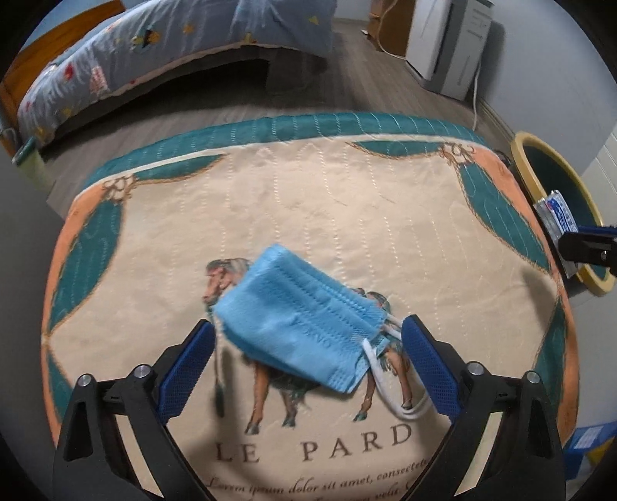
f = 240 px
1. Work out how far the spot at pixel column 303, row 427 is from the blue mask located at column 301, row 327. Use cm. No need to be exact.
I'd say 6 cm.
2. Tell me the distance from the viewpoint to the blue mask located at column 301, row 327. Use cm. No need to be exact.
About 11 cm from the camera.
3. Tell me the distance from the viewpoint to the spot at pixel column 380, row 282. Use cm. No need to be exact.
14 cm.
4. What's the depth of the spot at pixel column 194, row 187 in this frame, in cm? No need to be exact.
17 cm.
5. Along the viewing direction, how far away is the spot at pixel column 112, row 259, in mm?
140 mm or so.
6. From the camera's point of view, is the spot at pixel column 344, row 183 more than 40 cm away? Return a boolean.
False
